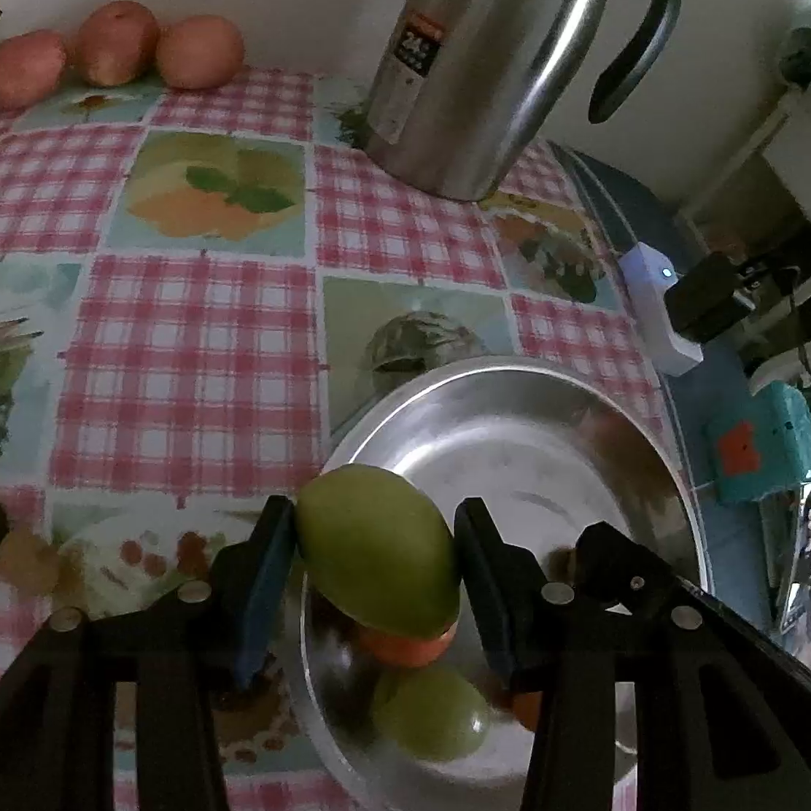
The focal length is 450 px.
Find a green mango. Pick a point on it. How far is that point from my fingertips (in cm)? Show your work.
Where the fingertips would meet: at (369, 505), depth ≈ 13.1 cm
Green mango: at (378, 550), depth ≈ 9.7 cm
Ahead = object depth − fingertip depth = 9.7 − 13.1 = -3.4 cm
Right of the fingertips ≈ 0.2 cm
Down from the fingertips ≈ 0.2 cm
Distance = √(ahead² + right² + down²) = √((-3.4)² + 0.2² + 0.2²) = 3.4 cm
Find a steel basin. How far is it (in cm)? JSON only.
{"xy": [516, 386], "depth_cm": 21.2}
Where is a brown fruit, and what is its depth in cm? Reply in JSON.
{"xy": [28, 561], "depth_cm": 11.9}
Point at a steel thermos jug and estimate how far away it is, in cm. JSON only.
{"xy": [487, 51], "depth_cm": 20.6}
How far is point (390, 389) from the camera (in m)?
0.219
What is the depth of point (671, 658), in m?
0.054
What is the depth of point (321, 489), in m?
0.110
